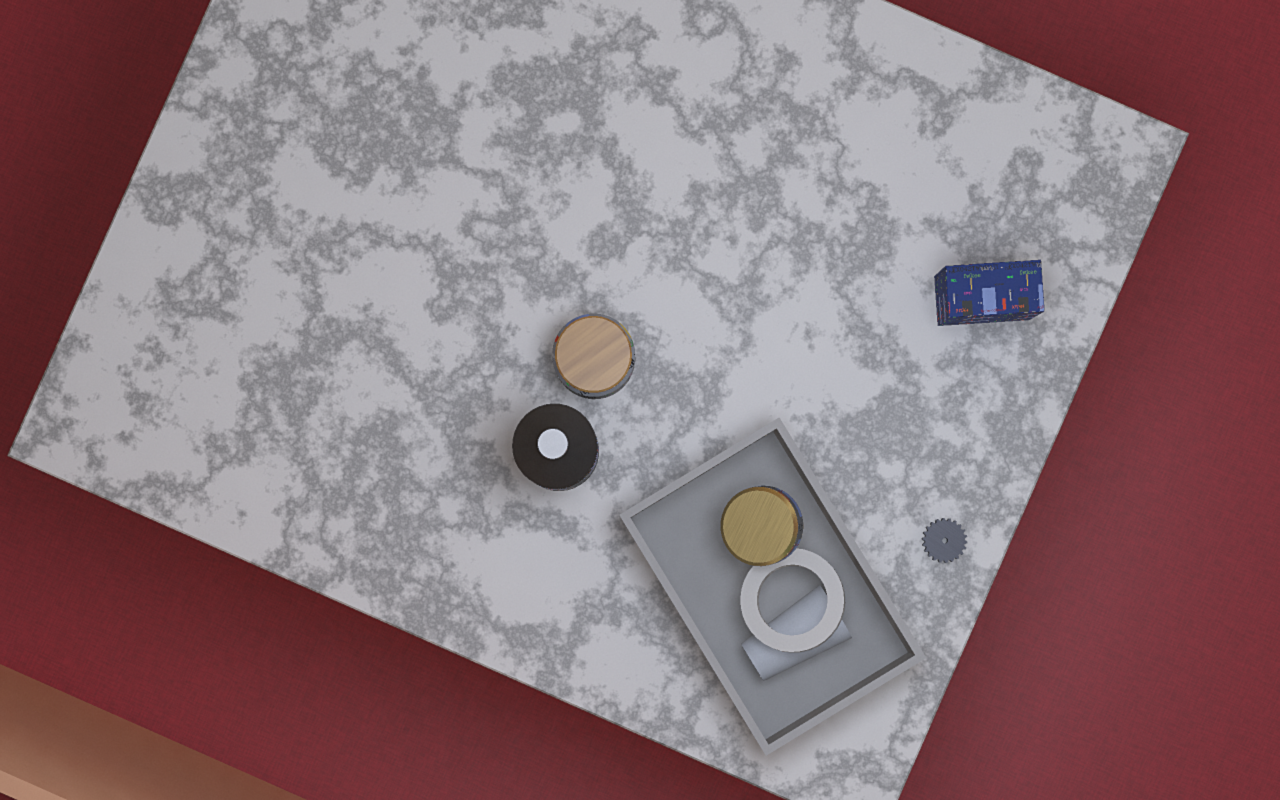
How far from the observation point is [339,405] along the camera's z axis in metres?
4.344

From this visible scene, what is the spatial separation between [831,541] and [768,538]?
14.0cm

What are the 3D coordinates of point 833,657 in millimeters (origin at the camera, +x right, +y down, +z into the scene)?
(212, 282, 4331)

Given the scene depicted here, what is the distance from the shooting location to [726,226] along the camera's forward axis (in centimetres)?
435.1

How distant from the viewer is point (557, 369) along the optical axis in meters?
4.258

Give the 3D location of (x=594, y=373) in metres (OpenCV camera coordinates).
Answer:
(-0.049, -0.028, 4.241)

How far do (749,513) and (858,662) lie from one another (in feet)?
0.765

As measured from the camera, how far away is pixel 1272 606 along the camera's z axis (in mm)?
5025

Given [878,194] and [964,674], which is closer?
[878,194]

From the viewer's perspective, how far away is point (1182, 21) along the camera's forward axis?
16.578 feet

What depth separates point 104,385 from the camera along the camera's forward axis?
171.06 inches

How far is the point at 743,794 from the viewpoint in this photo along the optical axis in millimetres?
5017

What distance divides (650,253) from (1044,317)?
1.438 ft

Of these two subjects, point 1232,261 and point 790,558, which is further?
point 1232,261

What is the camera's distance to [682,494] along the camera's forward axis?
433.7 centimetres

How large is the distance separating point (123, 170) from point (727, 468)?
43.22 inches

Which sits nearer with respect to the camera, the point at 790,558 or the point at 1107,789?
the point at 790,558
